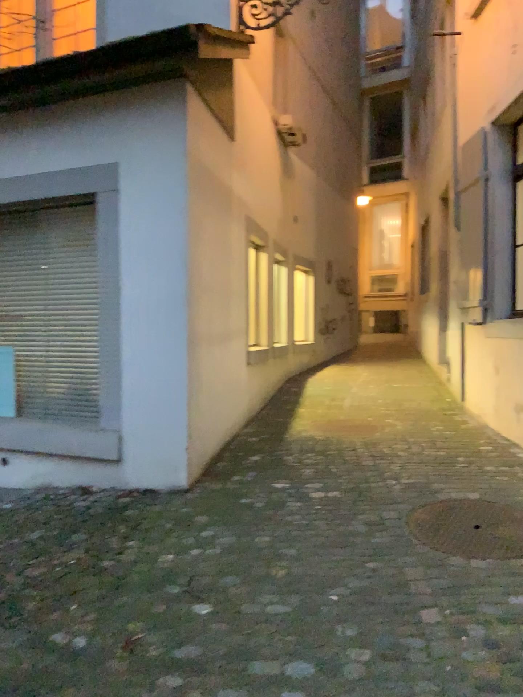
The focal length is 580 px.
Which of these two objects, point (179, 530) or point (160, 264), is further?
point (160, 264)

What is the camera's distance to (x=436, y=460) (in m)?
4.22

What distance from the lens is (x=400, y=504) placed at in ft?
11.3

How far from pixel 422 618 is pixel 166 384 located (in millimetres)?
2165

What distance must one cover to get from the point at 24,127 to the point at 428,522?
3843 millimetres

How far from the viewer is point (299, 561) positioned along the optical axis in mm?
2834

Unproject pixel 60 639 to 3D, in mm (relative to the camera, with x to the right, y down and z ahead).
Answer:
(-798, 1190, 2307)

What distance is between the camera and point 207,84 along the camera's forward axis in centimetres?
448

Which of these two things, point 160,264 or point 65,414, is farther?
point 65,414

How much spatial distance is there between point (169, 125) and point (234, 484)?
246cm

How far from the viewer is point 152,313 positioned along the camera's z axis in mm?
3924

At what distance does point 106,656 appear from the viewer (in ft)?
7.18

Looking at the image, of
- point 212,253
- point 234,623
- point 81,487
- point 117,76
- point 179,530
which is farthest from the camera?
point 212,253

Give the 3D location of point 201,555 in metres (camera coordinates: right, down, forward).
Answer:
(-0.30, 1.09, 2.93)

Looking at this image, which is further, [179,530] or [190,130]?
[190,130]

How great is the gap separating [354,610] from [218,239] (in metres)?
2.97

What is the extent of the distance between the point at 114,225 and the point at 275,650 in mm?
2952

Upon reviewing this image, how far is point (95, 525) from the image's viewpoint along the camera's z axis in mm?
3408

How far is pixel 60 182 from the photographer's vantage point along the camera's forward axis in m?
4.23

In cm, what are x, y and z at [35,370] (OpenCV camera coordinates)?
(-179, 23, 460)

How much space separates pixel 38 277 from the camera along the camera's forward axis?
15.0 ft

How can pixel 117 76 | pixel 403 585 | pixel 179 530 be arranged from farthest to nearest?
pixel 117 76
pixel 179 530
pixel 403 585

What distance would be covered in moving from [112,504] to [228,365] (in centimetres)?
150
